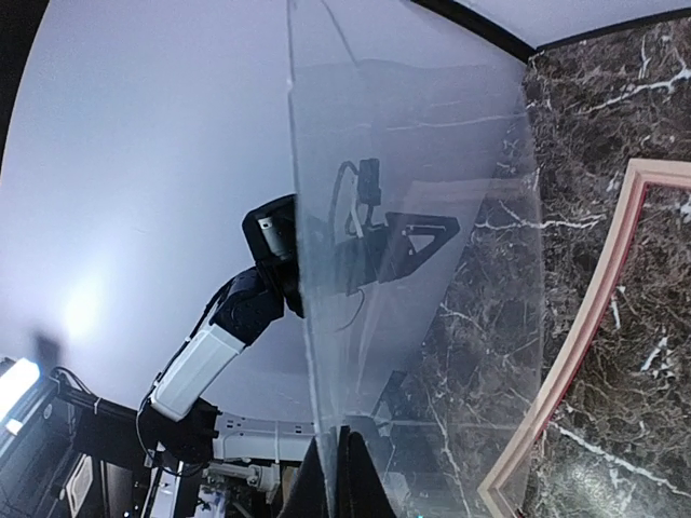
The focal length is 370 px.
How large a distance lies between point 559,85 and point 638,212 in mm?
281

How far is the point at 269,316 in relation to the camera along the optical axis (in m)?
0.407

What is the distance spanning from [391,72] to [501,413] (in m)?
0.559

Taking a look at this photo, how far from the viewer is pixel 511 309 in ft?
1.452

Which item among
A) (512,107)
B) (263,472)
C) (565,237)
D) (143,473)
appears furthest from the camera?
(263,472)

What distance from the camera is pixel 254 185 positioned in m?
0.624

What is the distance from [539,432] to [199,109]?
2.272 feet

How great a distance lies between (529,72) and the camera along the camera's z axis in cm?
55.3

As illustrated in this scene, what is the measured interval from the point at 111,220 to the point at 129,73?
27.2 cm

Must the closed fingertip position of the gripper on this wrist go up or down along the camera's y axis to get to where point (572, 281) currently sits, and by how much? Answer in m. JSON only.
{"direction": "up", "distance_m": 0.027}

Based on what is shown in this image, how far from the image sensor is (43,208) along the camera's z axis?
0.567 m

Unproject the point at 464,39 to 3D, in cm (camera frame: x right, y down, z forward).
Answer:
(24.8, -42.3, 59.3)

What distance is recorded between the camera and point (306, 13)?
0.541 metres

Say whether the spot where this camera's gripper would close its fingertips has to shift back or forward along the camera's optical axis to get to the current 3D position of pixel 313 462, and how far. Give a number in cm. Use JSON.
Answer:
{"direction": "back", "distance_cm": 1.8}

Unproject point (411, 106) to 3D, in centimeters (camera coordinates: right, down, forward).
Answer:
(12.7, -25.6, 57.3)

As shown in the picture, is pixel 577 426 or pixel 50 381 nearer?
pixel 577 426

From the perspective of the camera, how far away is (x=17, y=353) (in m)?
0.632

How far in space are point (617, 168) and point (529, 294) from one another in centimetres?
19.7

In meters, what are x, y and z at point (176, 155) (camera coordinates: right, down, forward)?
(-0.278, -0.182, 0.590)

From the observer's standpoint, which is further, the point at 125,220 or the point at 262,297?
the point at 125,220

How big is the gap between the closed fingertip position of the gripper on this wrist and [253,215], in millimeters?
329

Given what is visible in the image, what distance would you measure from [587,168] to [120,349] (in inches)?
34.53

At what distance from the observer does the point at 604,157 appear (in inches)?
14.27

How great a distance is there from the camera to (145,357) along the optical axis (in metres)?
0.682

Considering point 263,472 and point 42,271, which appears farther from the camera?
point 263,472

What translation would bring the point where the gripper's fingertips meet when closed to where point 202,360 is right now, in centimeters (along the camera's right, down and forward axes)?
(-16.4, 7.2, 33.2)

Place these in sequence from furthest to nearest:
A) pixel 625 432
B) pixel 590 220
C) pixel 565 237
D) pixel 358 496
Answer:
1. pixel 565 237
2. pixel 590 220
3. pixel 625 432
4. pixel 358 496
